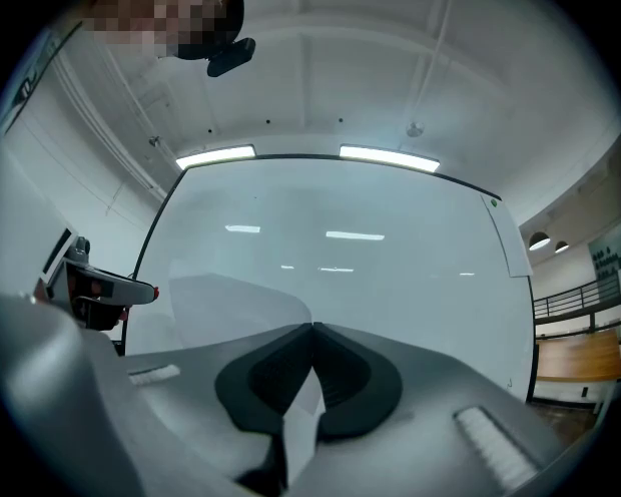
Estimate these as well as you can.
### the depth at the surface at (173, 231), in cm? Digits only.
29.4

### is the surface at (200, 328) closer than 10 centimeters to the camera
nope

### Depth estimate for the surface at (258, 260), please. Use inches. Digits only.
10.3

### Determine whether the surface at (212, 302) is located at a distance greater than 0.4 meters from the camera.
nope

